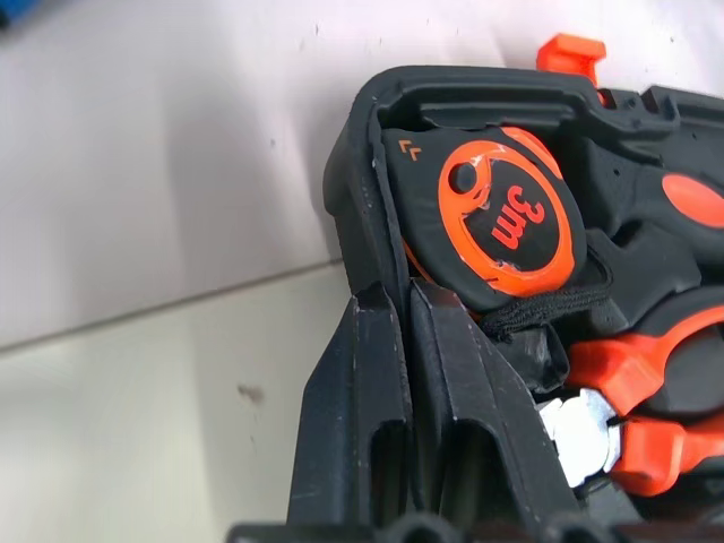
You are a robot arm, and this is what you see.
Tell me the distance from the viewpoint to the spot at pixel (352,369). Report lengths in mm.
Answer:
Depth: 68 mm.
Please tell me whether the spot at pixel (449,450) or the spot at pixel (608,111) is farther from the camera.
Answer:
The spot at pixel (608,111), it's more distant.
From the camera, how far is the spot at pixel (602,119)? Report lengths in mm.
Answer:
Close to 143 mm.
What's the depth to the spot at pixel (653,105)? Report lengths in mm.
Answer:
It's 160 mm away.
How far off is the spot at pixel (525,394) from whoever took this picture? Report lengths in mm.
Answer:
It's 67 mm away.
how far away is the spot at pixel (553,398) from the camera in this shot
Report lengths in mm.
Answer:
Estimated at 113 mm.
